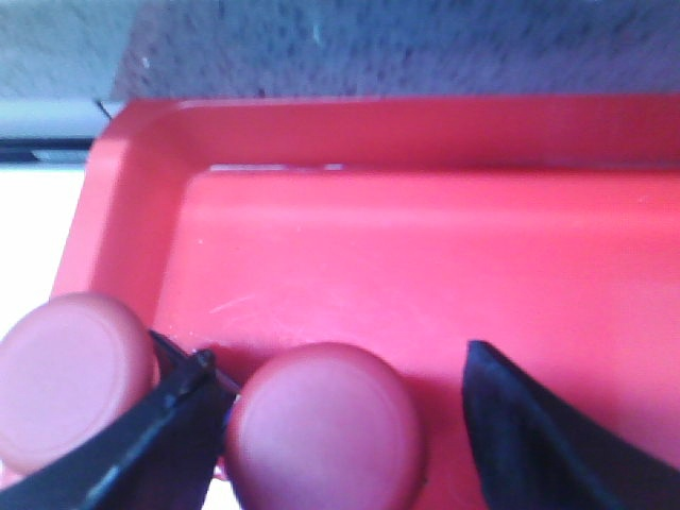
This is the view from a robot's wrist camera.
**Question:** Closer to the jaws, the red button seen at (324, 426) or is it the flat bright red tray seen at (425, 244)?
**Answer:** red button

